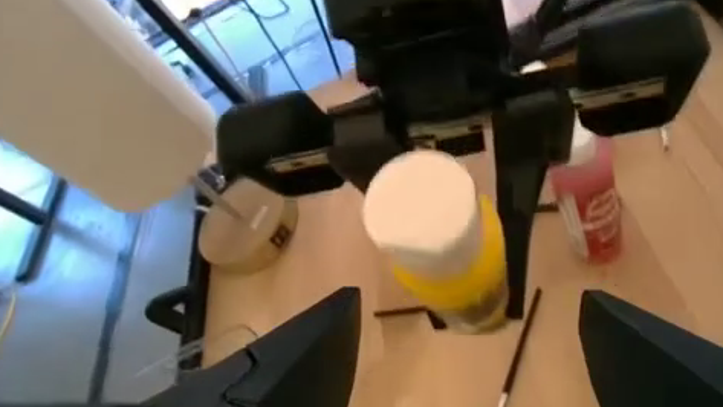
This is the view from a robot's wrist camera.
Q: in the tool frame, how should the end effector translate to align with the yellow paint bottle near (430, 219)?
Answer: 0.009 meters to the left, 0.018 meters up
Looking down the gripper's axis, how far ahead of the tips is the yellow paint bottle near (430, 219)?
Answer: 0.008 meters
